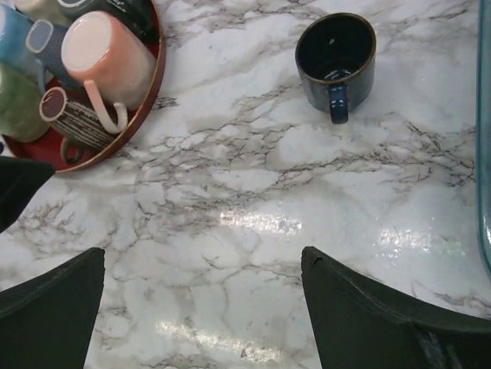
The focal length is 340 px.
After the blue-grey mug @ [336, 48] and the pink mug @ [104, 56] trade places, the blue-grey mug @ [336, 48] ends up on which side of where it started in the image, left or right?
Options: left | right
left
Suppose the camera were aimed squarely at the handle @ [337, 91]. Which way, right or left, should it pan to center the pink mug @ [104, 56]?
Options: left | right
left
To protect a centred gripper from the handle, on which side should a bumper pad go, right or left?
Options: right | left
right
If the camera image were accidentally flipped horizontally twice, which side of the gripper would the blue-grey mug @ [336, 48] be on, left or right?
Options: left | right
right
